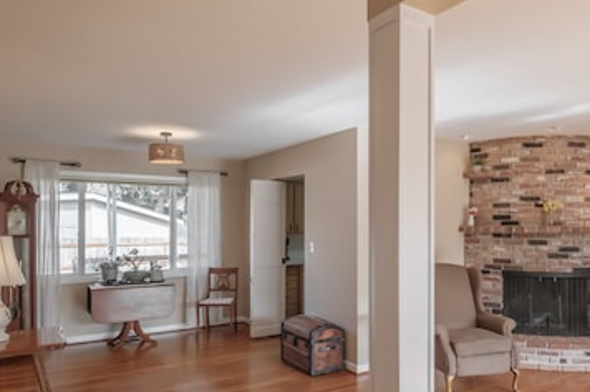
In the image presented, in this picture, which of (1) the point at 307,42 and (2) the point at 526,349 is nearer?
(1) the point at 307,42

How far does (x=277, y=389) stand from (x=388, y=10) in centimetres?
348

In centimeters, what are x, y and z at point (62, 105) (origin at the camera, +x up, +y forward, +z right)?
(71, 401, -183)

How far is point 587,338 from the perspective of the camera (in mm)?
4379

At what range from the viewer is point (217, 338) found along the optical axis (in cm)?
598

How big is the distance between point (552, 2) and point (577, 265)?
3593mm

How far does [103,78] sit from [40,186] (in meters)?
3.05

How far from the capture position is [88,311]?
590cm

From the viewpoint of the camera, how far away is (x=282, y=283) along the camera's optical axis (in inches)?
242

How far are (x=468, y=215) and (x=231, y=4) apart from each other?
3951mm

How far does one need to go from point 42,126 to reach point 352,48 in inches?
141

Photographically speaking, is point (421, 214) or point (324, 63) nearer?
point (421, 214)

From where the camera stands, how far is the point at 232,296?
21.2 feet

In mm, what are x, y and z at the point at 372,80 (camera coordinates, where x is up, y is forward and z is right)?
(351, 1430, 242)

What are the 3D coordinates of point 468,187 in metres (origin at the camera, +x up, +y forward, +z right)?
(0.09, 5.24, 2.03)

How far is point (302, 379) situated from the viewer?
14.0ft

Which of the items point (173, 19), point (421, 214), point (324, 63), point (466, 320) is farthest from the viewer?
point (466, 320)

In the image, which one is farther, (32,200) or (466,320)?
(32,200)

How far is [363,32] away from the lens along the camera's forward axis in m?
2.34

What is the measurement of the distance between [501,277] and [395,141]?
423cm

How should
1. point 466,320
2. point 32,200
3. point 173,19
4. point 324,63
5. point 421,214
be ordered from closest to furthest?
point 421,214
point 173,19
point 324,63
point 466,320
point 32,200

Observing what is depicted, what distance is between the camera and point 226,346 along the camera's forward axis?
5554mm

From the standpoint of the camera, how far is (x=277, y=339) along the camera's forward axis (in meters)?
5.81
